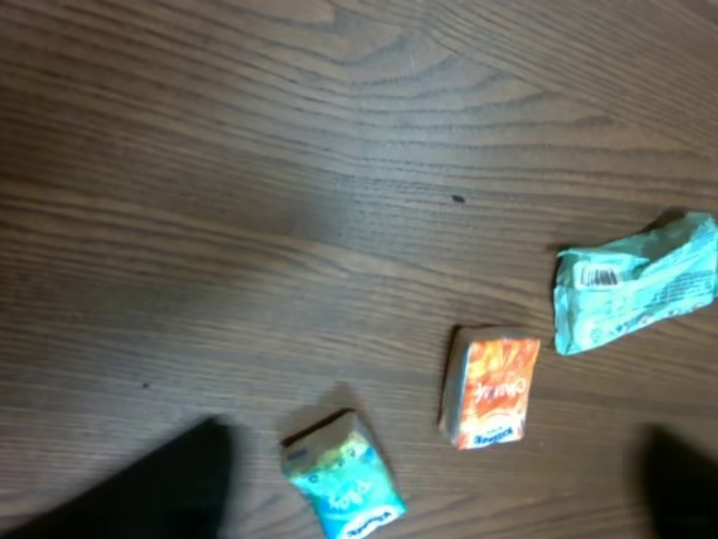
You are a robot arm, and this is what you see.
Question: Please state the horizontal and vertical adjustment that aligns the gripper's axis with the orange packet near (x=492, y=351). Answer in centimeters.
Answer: 3.7 centimeters right; 10.4 centimeters down

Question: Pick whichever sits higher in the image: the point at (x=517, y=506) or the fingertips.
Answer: the fingertips

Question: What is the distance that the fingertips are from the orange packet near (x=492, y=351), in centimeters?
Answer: 20.8 centimeters

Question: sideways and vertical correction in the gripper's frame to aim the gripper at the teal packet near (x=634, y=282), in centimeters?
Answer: 13.3 centimeters right; 7.4 centimeters down

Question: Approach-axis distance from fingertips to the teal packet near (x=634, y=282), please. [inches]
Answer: 8.3 inches

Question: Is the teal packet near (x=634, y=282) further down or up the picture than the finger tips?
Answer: up

